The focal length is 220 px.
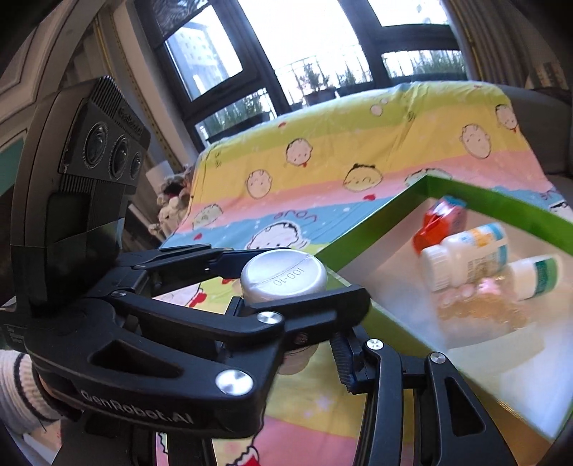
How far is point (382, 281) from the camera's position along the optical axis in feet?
0.752

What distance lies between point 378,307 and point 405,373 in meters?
0.067

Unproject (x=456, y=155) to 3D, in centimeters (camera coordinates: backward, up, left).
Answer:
(-34.0, 19.5, -37.0)

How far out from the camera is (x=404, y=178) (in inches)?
15.62

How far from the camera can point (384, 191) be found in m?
0.390

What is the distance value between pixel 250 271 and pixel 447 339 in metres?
0.178

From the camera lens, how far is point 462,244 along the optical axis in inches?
6.11

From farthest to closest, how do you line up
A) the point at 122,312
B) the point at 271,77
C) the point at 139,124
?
the point at 271,77, the point at 139,124, the point at 122,312

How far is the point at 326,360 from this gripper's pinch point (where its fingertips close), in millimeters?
95

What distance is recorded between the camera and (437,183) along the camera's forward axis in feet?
0.739

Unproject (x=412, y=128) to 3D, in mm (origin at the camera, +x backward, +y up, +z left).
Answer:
(-392, 269, -293)

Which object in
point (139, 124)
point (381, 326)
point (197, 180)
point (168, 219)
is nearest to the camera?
point (139, 124)

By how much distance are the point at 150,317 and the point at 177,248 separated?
91 millimetres

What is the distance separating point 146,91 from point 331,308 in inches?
66.78

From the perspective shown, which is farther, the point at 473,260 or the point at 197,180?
the point at 197,180

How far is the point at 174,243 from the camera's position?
574 mm

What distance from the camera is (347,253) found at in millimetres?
213

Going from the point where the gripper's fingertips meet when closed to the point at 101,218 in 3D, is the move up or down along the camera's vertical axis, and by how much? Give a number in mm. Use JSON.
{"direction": "up", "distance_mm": 48}

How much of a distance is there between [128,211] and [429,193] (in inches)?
60.51

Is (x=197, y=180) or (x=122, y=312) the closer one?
(x=122, y=312)

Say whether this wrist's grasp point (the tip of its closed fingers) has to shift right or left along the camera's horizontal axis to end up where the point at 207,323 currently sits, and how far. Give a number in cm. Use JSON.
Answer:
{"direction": "left", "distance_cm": 2.4}

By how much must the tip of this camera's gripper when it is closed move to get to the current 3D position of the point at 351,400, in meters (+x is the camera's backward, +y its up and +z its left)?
(-0.012, -0.089, -0.053)

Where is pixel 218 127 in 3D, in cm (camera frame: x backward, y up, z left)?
(-129.0, 79.9, 44.3)

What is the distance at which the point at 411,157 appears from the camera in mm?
410

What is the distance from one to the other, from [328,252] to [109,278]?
0.173m

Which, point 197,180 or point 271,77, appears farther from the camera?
point 271,77

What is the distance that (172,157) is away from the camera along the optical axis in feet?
4.238
